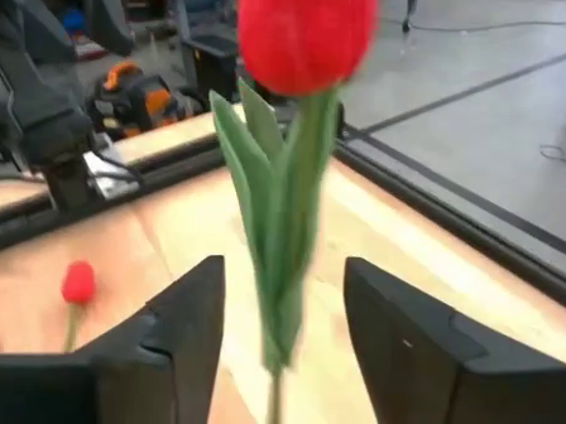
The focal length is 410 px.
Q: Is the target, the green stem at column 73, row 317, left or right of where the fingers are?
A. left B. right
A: A. left
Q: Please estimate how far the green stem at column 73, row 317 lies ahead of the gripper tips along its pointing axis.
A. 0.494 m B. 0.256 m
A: B. 0.256 m
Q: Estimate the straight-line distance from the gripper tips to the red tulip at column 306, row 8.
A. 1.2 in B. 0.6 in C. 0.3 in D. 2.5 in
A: D. 2.5 in
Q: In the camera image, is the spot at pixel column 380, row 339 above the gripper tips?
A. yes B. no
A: B. no
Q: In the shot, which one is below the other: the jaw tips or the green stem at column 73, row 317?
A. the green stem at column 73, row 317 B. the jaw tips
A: A. the green stem at column 73, row 317
